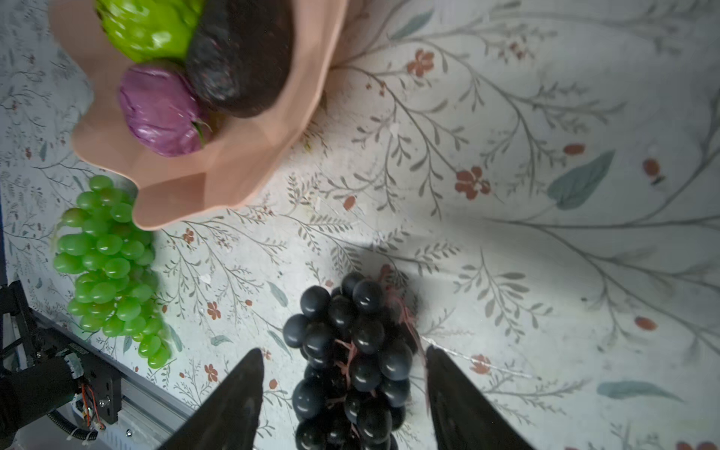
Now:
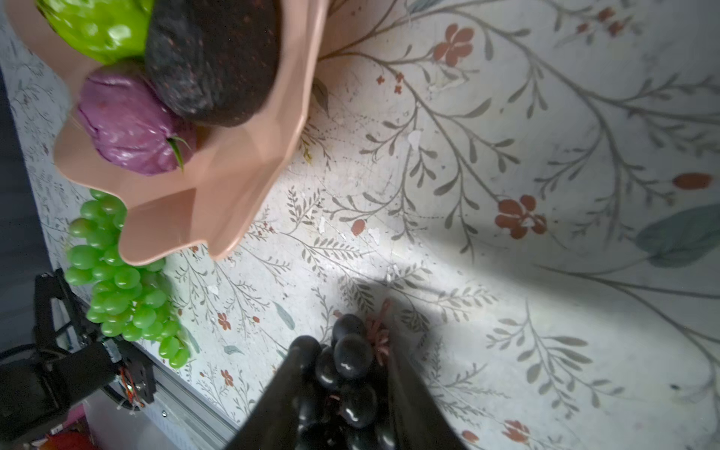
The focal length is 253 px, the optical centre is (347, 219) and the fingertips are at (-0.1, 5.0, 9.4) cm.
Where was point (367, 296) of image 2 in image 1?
[356, 263]
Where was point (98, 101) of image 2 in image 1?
[140, 86]
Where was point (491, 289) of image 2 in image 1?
[454, 242]
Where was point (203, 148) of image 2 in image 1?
[214, 141]
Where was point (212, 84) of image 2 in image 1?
[241, 77]
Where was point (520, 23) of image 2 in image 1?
[463, 49]
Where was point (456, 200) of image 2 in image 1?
[426, 174]
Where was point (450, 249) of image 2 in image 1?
[423, 213]
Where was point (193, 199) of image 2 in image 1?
[204, 180]
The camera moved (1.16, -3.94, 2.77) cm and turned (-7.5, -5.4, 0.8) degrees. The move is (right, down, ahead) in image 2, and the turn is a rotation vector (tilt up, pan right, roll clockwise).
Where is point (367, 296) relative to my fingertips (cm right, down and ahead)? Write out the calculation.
In image 1: (356, 263)
Lens distortion: small
With the camera's turn undone = (356, 263) rotated by (7.5, 5.4, -0.8) degrees = (380, 229)
Disparity in y = 229 - 296 = -67 px
Pixels from centre = 229 - 219 = 10 px
Depth = (focal length * move down - pixels from centre * move ahead) / disparity = (253 * (-3.94) - 10 * 2.77) / (-67) = (-996.82 - 27.7) / (-67) = -1024.52 / (-67) = 15.3 cm
Right of the camera ~ 1.2 cm
Down from the camera ~ 4.3 cm
From the fingertips = (right, down, depth) - fingertips = (1.2, 4.3, 15.3) - (-0.1, 5.0, 9.4) = (1.3, -0.7, 5.9) cm
Between the fingers? no
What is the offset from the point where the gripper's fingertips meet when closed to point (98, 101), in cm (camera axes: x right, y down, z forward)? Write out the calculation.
In image 1: (140, 86)
Lens distortion: small
With the camera's turn undone = (140, 86) rotated by (7.5, 5.4, -0.8) degrees = (161, 55)
Disparity in x = 161 - 98 = 63 px
Pixels from centre = 161 - 347 = -186 px
Depth = (focal length * move right - pixels from centre * move ahead) / disparity = (253 * 1.16 - (-186) * 2.77) / 63 = (293.48 - (-515.22)) / 63 = 808.7 / 63 = 12.8 cm
Right of the camera ~ -12.7 cm
Down from the camera ~ -5.6 cm
From the fingertips = (right, down, depth) - fingertips = (-12.7, -5.6, 12.8) - (-0.1, 5.0, 9.4) = (-12.6, -10.6, 3.4) cm
Between the fingers? no
